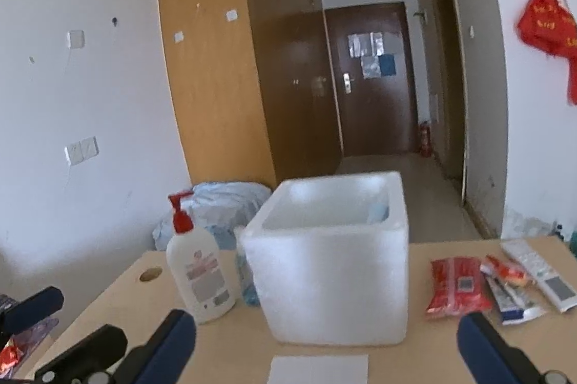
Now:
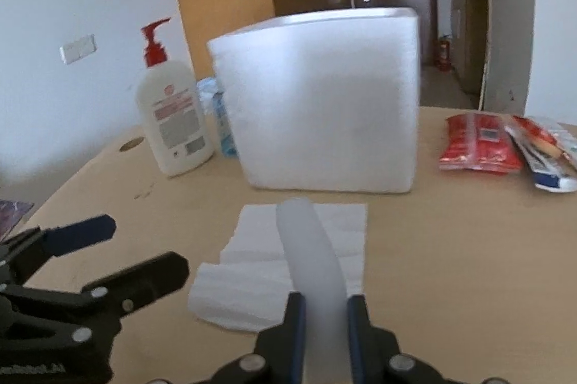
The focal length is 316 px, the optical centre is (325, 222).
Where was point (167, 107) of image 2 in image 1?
[197, 269]
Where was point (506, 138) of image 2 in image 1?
[480, 282]
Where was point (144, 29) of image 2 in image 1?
[171, 197]
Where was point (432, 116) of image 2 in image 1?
[419, 258]
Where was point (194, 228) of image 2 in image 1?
[235, 377]
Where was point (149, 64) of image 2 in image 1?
[178, 231]
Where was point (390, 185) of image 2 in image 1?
[387, 340]
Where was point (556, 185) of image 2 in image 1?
[521, 317]
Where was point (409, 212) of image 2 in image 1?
[402, 360]
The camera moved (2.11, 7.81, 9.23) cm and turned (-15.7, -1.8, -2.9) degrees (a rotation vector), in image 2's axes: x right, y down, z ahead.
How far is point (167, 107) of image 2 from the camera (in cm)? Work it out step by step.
Match in image 1: (197, 269)
Lens distortion: too large to triangulate
Estimated depth ≈ 31.9 cm
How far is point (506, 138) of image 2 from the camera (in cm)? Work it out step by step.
Match in image 1: (480, 282)
Lens distortion: too large to triangulate
Estimated depth ≈ 28.8 cm
